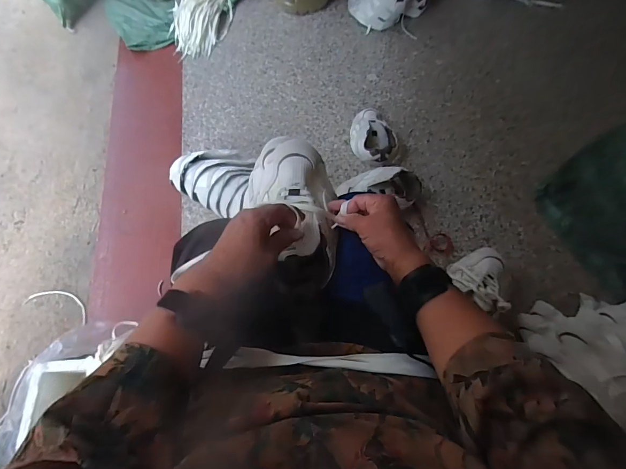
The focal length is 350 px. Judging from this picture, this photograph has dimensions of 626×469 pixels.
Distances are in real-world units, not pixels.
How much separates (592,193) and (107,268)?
4.703 ft

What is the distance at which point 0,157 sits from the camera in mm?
1088

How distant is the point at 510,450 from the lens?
0.26m

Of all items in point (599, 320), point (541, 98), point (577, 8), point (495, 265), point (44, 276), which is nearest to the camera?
point (599, 320)

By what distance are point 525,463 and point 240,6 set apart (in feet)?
5.14

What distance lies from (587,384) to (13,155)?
5.168ft

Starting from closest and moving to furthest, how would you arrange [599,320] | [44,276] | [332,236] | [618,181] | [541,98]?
1. [332,236]
2. [599,320]
3. [44,276]
4. [618,181]
5. [541,98]

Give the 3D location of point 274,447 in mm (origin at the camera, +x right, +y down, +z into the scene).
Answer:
(-27, 150, 249)

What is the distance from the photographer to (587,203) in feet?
3.65

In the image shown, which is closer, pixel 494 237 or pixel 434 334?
pixel 434 334

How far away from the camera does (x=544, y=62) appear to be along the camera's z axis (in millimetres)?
1364

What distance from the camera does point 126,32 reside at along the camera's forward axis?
3.958 ft

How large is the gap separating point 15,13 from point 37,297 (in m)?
1.23

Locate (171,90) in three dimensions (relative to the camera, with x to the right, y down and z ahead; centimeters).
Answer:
(-46.5, -47.2, 114.6)

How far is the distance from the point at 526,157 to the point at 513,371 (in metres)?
1.03

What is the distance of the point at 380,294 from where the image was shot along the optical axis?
0.38 meters

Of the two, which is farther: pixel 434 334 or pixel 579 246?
pixel 579 246

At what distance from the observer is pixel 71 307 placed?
891 mm

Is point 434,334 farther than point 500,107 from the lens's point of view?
No

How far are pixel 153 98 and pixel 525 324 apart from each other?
48.93 inches

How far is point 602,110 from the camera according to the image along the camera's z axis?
121.4 cm

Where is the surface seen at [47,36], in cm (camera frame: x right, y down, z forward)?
(-100.8, -75.1, 131.8)

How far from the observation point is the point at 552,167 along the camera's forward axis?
1081mm
